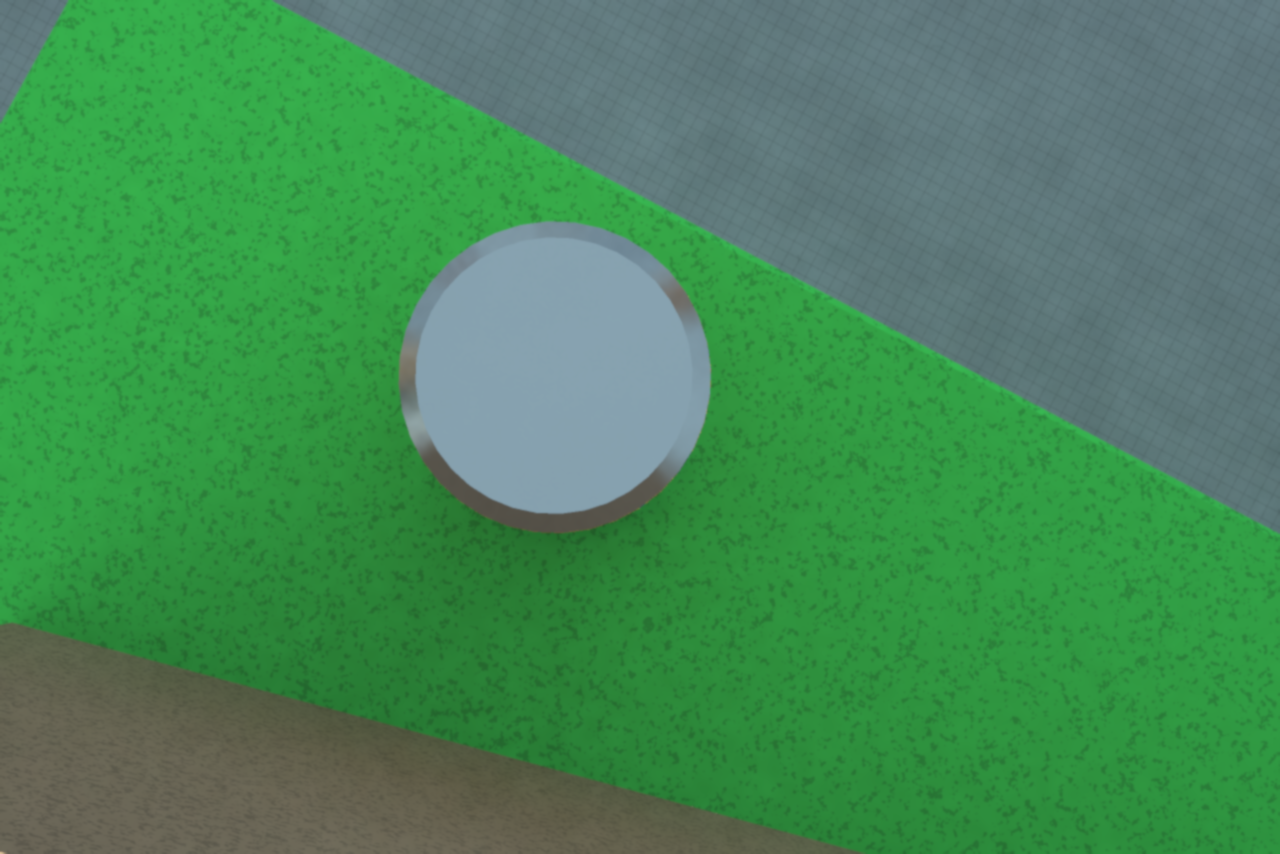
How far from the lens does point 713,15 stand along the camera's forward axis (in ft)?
3.790

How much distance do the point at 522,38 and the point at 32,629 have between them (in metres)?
0.739

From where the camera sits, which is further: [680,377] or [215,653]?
[215,653]

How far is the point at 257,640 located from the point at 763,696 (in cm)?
14.0

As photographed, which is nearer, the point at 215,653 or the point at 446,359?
the point at 446,359

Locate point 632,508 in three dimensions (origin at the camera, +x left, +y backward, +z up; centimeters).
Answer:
(0.2, -37.5, -1.7)

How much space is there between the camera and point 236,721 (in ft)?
1.419

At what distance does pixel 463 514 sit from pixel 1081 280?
2.449 ft

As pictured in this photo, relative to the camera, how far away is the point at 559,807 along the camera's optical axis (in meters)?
0.434

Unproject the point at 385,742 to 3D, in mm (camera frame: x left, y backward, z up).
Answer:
(66, -460, -81)

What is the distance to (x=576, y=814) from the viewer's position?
0.431 m

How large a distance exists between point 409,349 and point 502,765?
0.478 ft

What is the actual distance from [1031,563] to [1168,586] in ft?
0.126

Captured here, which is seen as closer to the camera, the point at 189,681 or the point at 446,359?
the point at 446,359

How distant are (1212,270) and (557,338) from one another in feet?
2.864

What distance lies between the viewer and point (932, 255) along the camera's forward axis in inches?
45.27

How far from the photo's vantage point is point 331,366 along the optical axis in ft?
1.621

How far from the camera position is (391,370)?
1.622 feet

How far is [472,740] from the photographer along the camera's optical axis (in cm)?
49.0

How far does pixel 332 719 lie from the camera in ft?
1.553

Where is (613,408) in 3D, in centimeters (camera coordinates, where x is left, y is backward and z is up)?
(0.6, -37.2, 0.4)
